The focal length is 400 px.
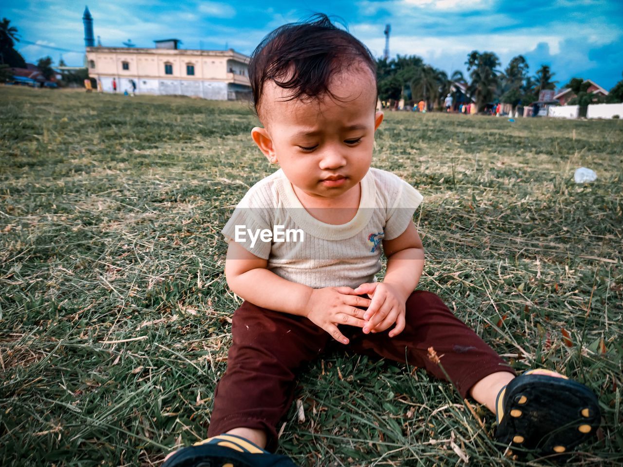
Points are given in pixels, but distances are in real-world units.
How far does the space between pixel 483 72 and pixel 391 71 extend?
14.5 metres

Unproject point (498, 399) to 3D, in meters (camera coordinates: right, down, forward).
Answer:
(0.51, 0.46, 1.09)

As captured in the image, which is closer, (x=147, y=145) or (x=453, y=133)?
(x=147, y=145)

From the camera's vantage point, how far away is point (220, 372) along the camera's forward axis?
1.40 m

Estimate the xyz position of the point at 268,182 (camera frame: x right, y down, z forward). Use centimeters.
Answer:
(-17, -20, 156)

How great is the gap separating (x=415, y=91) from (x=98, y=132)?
1874 inches

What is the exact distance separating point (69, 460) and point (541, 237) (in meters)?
2.74

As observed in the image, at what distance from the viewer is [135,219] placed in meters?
2.81

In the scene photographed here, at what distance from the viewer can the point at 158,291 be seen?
192cm

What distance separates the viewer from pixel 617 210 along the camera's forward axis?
2942mm

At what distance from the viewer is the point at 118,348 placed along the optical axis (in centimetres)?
153

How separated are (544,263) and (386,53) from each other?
238 ft

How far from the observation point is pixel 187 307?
1795 mm

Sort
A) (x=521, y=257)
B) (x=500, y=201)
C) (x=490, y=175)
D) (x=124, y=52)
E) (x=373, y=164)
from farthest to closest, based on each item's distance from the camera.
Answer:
(x=124, y=52)
(x=373, y=164)
(x=490, y=175)
(x=500, y=201)
(x=521, y=257)

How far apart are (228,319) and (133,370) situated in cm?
43

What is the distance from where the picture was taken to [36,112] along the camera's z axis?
9.65 m

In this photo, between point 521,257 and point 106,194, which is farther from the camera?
point 106,194

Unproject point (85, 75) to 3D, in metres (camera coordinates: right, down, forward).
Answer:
(-34.76, -24.31, 61.18)

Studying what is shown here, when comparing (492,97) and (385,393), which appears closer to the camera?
(385,393)

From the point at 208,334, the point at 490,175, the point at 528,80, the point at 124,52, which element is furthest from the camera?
the point at 528,80

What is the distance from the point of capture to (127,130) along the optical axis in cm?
757

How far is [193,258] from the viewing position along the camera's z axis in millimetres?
2241

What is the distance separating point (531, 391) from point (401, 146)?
6348mm
